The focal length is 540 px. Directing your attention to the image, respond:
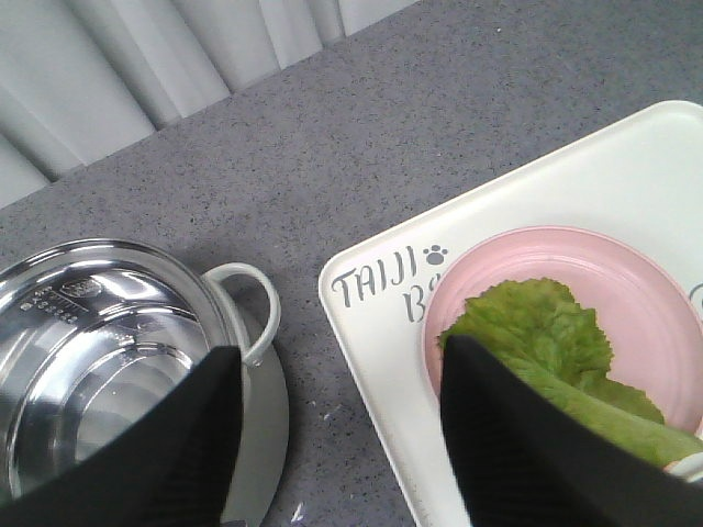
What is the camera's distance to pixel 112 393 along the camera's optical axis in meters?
0.453

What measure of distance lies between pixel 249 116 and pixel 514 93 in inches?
11.07

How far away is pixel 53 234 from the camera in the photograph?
585 millimetres

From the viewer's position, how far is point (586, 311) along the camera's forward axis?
413 mm

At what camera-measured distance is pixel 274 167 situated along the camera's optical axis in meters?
0.567

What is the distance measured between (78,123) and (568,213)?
0.494 metres

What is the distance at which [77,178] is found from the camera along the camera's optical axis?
61.4 cm

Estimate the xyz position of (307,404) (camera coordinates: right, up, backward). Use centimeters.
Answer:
(-2.4, -13.6, -44.7)

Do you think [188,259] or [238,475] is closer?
[238,475]

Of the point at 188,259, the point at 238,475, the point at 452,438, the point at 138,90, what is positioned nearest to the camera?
the point at 452,438

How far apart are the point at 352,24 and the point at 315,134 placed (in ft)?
0.484

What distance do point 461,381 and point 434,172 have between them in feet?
1.421

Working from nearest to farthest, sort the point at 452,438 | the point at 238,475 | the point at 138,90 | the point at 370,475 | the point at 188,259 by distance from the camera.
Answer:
1. the point at 452,438
2. the point at 238,475
3. the point at 370,475
4. the point at 188,259
5. the point at 138,90

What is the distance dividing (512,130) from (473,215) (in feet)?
0.336

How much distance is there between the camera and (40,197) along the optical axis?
24.16 inches

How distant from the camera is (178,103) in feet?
2.004

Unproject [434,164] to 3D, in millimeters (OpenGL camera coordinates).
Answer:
(95, 72, -525)

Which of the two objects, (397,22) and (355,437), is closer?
(355,437)

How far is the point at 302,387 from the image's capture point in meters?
0.454

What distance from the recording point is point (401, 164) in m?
0.534

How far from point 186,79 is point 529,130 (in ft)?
1.176

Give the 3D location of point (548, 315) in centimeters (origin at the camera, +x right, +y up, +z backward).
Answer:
(16.3, -5.9, -41.7)

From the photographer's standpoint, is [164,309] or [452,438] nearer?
[452,438]
